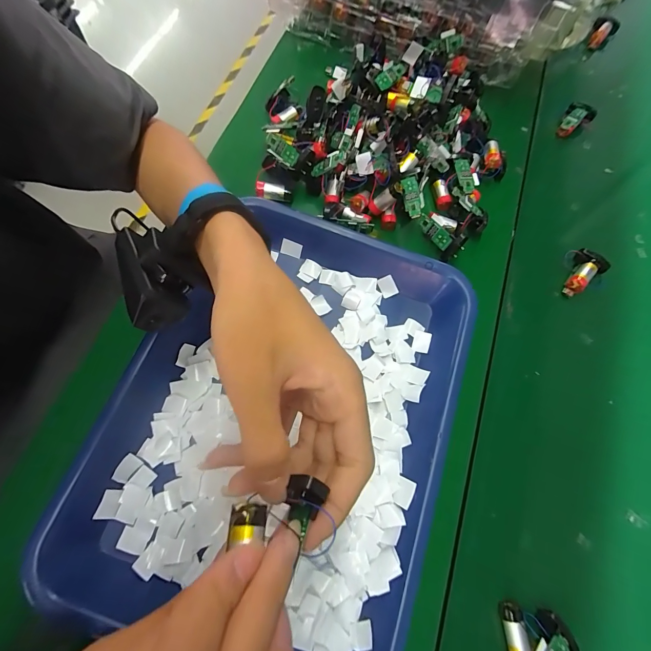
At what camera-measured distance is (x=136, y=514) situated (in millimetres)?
258

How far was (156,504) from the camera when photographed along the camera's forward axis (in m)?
0.26

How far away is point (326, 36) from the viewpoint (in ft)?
1.42

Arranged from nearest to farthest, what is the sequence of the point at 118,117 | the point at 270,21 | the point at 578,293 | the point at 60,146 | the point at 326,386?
the point at 326,386 < the point at 60,146 < the point at 118,117 < the point at 578,293 < the point at 270,21

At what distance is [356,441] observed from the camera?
0.535 feet

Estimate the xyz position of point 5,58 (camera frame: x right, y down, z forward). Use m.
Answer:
(-0.167, -0.140, 0.180)

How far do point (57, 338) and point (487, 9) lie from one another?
542 mm

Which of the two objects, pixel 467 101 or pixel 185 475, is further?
pixel 467 101

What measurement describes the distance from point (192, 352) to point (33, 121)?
0.598ft

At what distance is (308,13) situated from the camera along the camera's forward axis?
0.44 metres

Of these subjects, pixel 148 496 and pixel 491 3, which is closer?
pixel 148 496

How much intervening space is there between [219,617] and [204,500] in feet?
0.57

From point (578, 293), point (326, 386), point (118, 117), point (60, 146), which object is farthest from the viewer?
point (578, 293)

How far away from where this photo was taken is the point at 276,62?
465 mm

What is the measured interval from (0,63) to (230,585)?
0.27 metres

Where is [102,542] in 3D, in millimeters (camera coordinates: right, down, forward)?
(-161, 156, 248)

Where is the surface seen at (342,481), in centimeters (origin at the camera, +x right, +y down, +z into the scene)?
(0.8, 7.4, 16.3)

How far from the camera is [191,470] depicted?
269mm

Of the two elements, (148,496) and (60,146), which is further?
(148,496)

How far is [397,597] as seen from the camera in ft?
0.77

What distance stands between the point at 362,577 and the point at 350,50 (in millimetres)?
564

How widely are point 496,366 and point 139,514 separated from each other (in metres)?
0.34

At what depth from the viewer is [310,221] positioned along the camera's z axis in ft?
1.05
